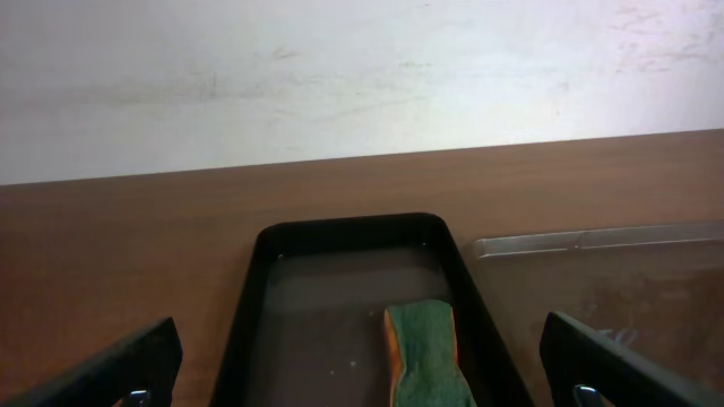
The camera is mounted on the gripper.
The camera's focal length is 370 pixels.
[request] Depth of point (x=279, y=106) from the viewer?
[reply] 22.9 inches
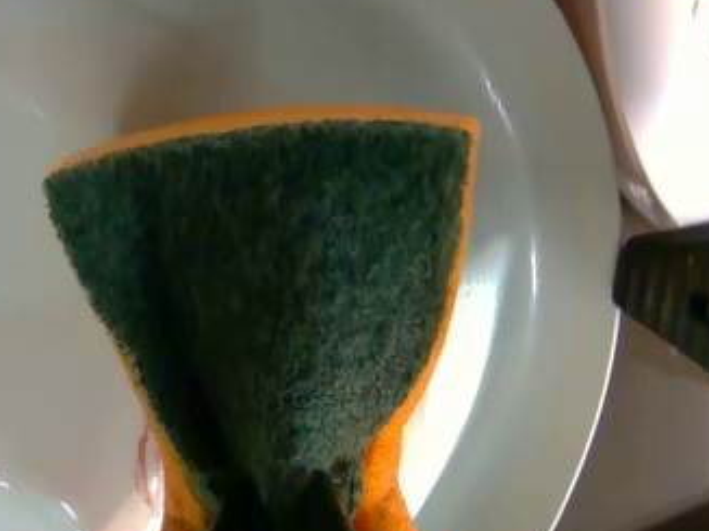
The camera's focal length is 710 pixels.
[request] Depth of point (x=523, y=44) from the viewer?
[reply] 5.7 inches
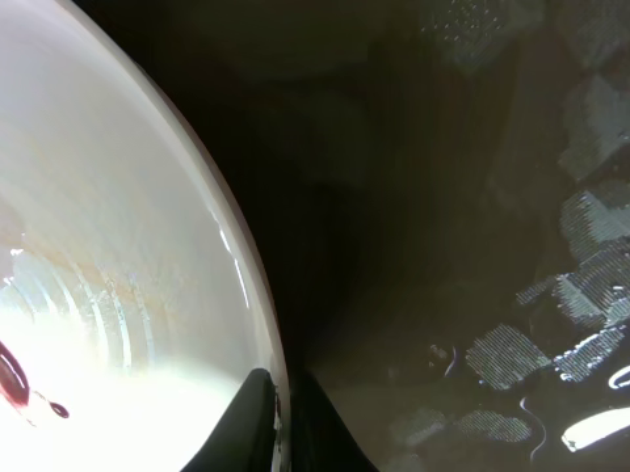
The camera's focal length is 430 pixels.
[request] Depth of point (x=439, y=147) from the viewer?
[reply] 3.2 inches
